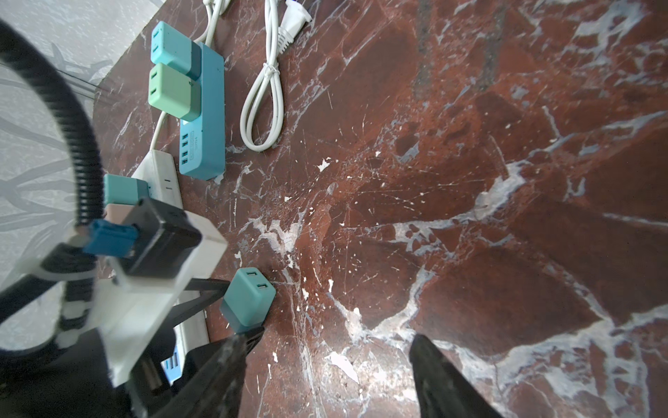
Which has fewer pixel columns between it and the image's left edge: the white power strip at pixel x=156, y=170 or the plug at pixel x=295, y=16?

the white power strip

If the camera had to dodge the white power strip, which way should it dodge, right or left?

right

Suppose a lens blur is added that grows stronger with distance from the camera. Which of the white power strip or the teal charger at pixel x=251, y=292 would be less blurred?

the teal charger

